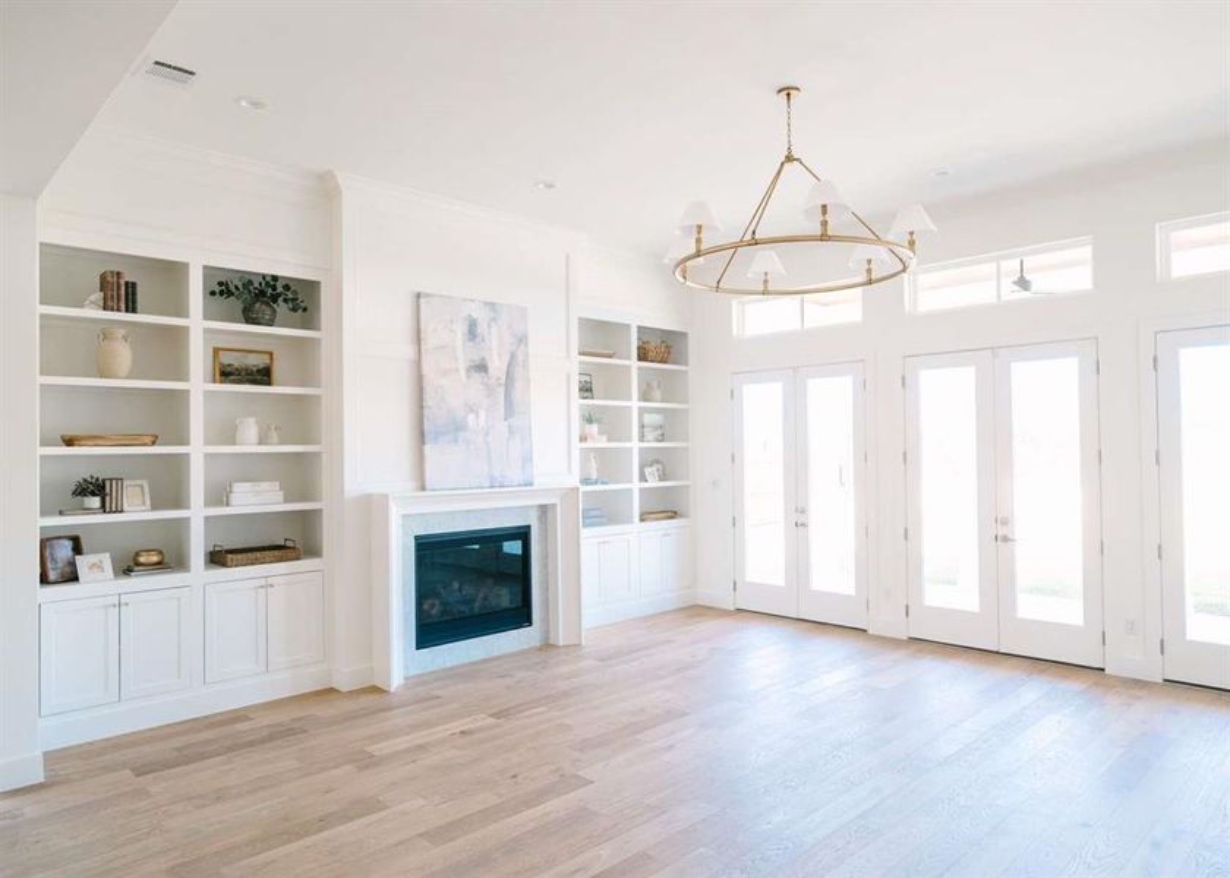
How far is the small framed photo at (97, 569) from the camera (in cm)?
435.2
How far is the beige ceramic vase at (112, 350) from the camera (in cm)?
446.5
